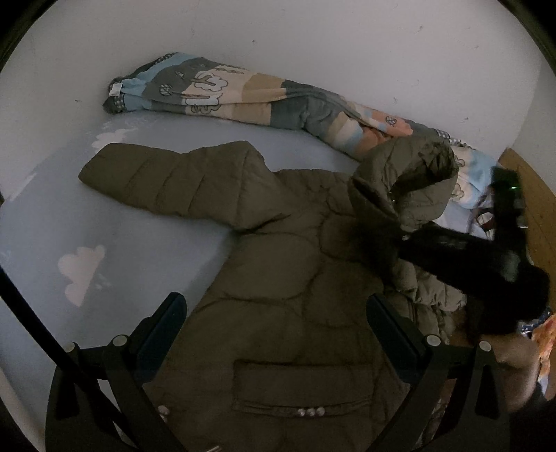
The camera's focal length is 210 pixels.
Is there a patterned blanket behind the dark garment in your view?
Yes, there is.
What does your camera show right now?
A dark olive jacket lies spread out on a pale grey surface with a patterned blanket bunched up behind it, and parts of a black gripper are visible in the foreground.
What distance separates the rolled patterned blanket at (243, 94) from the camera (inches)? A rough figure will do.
The picture puts the rolled patterned blanket at (243, 94) at a depth of 21 in.
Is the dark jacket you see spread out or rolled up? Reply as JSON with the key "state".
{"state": "spread out"}
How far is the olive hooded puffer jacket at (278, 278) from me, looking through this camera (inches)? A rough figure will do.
The z-distance from the camera to the olive hooded puffer jacket at (278, 278) is 9 in.
